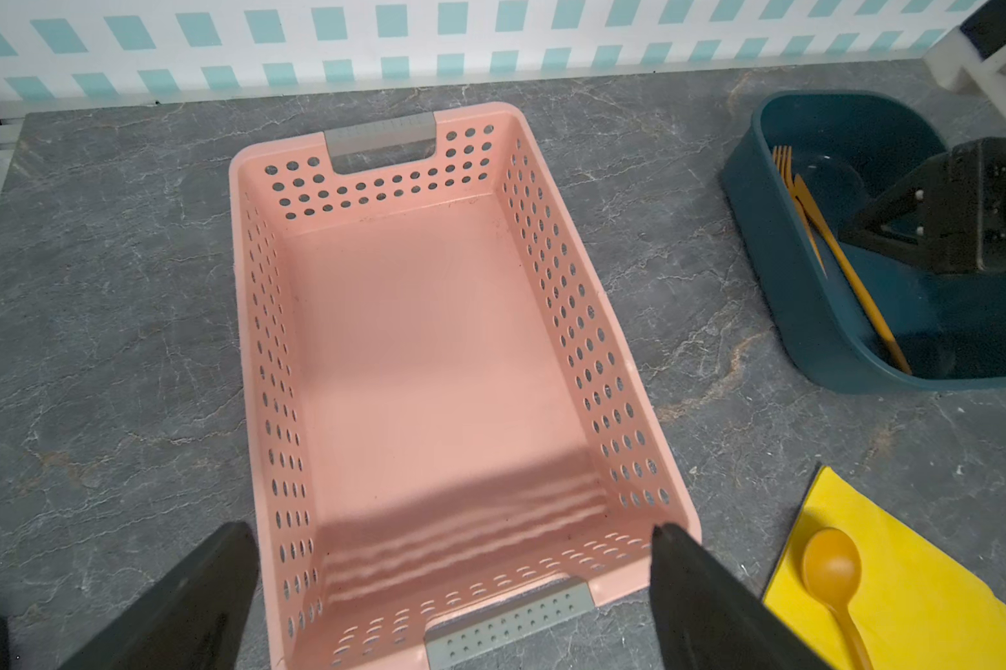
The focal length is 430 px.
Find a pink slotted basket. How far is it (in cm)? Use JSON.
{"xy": [465, 473], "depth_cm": 29.8}
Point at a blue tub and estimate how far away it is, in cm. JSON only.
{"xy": [878, 145], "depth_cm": 39.8}
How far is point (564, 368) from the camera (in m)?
0.324
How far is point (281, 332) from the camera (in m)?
0.305
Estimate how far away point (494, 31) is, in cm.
45.2
